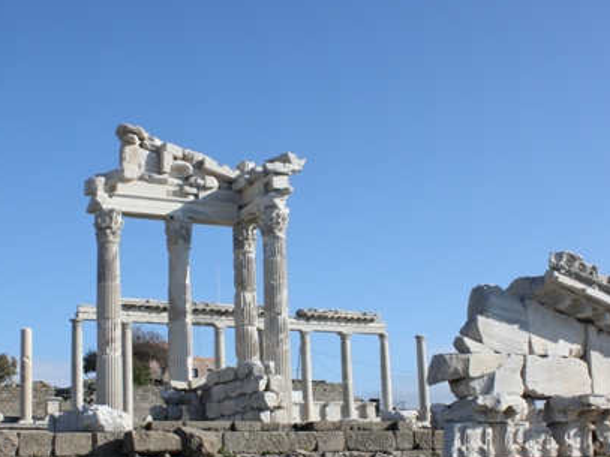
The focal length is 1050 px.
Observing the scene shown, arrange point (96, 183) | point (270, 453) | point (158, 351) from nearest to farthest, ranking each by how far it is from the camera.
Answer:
point (270, 453), point (96, 183), point (158, 351)

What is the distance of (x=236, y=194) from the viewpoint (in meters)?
27.4

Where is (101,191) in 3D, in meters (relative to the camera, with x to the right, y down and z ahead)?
(-4.92, -0.90, 25.28)

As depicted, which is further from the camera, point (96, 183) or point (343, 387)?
point (343, 387)

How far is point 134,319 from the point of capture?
38.0 meters

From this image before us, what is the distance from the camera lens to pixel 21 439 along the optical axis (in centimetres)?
1218

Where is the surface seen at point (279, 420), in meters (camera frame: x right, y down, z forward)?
(-0.49, 3.68, 19.91)

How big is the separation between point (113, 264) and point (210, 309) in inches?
594

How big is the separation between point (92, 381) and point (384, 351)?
19.5 m

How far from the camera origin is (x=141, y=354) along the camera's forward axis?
68222 mm

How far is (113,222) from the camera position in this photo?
25351mm

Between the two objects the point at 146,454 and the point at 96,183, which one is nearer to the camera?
the point at 146,454

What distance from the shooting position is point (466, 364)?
11.1 metres

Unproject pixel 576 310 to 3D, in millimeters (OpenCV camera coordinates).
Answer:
(3184, 972, 12356)

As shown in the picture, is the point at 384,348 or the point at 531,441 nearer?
the point at 531,441

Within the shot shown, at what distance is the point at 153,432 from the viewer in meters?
12.8

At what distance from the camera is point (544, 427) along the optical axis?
455 inches

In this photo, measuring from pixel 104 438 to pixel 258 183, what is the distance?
14.1 metres

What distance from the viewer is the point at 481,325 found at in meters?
11.6

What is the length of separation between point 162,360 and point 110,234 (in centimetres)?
4437

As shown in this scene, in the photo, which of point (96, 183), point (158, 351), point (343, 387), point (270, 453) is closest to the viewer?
point (270, 453)

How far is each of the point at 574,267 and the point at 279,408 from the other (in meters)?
9.39

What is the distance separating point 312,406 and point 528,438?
77.3ft
